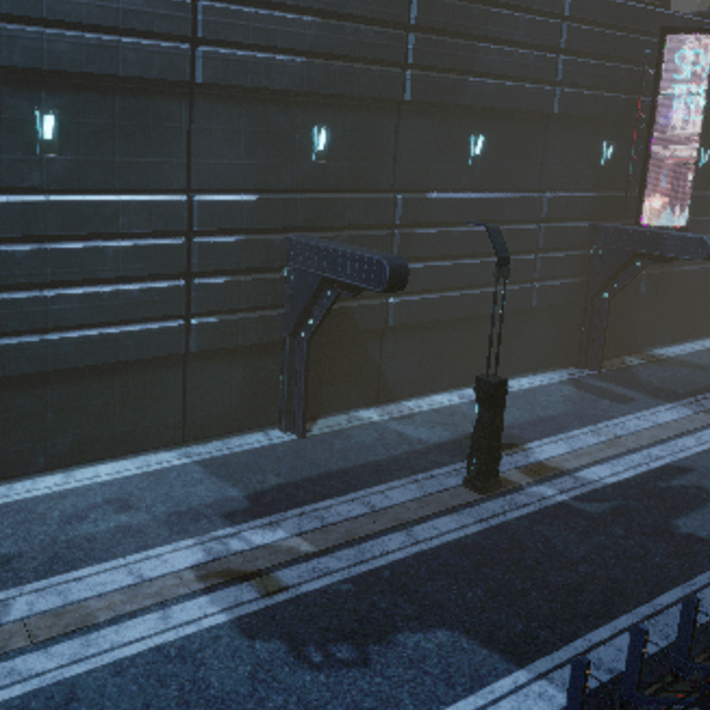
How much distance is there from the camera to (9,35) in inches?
446

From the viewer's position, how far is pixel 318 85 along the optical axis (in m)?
15.8

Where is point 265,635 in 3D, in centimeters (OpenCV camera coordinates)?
(-141, 404, 1070)

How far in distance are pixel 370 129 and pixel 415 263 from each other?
400 centimetres

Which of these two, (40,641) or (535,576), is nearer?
(40,641)

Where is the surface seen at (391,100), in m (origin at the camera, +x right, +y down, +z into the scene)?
(0.86, -6.54, 17.42)

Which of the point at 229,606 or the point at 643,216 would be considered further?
the point at 643,216

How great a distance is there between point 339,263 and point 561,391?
10501mm

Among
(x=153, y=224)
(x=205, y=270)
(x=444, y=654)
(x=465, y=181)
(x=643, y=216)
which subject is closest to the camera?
(x=444, y=654)

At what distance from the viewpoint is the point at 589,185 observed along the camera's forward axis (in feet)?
77.8

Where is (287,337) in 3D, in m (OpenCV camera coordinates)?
(-1.74, -0.50, 16.96)

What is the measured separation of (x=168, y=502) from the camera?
13894 mm

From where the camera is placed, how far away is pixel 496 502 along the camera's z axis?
15.5 meters

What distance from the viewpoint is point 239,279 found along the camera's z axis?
16.0 m

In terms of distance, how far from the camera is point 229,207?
15.2m

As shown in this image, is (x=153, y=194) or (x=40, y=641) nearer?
(x=40, y=641)

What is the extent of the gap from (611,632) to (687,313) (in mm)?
20814

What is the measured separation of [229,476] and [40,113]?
333 inches

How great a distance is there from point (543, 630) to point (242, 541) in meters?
5.06

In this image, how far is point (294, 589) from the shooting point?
1182 cm

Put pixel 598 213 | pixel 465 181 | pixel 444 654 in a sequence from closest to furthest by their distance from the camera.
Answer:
1. pixel 444 654
2. pixel 465 181
3. pixel 598 213

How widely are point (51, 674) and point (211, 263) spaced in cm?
876

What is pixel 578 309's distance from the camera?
25074 mm
